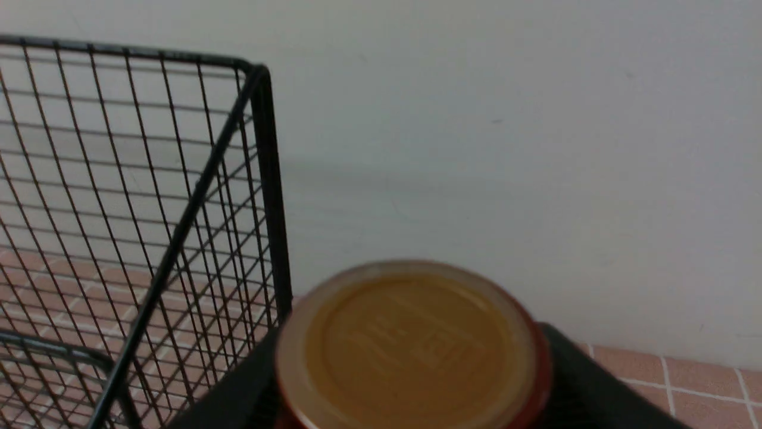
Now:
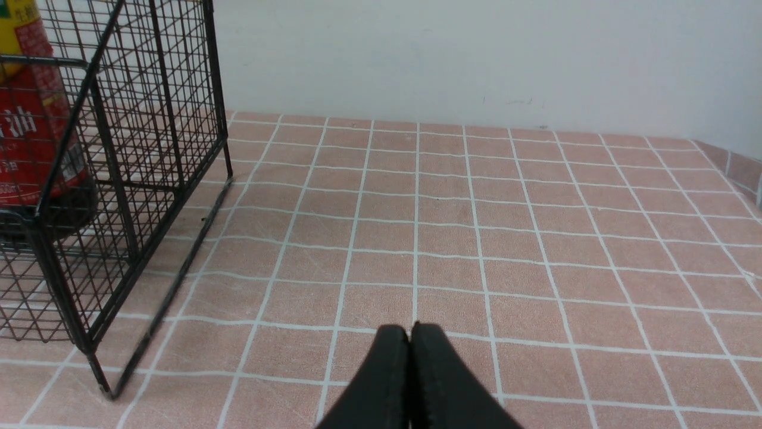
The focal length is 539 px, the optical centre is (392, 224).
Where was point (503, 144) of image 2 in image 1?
[737, 416]
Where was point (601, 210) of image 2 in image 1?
out of view
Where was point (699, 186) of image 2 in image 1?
out of view
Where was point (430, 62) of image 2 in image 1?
[625, 277]
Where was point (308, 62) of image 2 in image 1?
[438, 255]
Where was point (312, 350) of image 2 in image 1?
out of view
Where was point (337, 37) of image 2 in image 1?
[486, 231]
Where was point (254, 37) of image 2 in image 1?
[367, 220]
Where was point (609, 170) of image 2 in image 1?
out of view
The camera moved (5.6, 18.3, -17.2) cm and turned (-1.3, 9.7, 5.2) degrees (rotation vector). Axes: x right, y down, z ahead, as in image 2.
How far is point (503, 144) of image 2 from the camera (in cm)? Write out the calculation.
Same point in image 1: (737, 416)
Lens distortion: small
With the camera's turn undone = (737, 416) rotated by (1.3, -9.7, -5.2) degrees = (632, 361)
Parallax in y = 361 - 144 = 217 px
Pixels from centre = 361 - 224 = 137 px
Depth = (focal length · move down - pixels from centre · move ahead) / parallax = (539 · 18.3 - 137 · (-17.2)) / 217 = (9863.7 - (-2356.4)) / 217 = 12220.1 / 217 = 56.3 cm
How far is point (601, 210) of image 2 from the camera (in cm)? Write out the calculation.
Same point in image 1: out of view, so can't triangulate
Depth ≈ 47.6 cm
